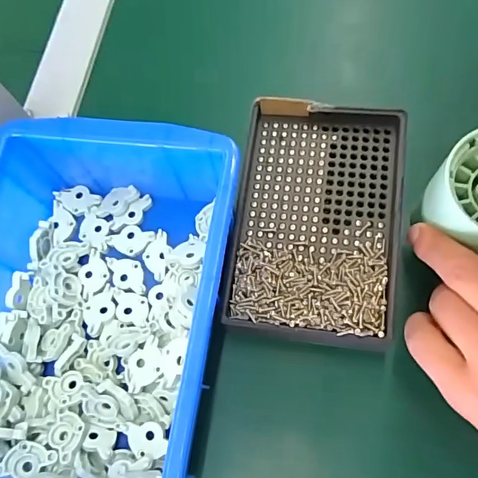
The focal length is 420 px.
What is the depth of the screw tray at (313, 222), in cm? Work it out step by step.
Opposite edges: (331, 106), (305, 341)
True size ≈ 13.6 cm
Apparent size = √((331 − 305)² + (341 − 106)²) = 236 px
Depth = focal length × true size / apparent size = 420 × 13.6 / 236 = 24.2 cm
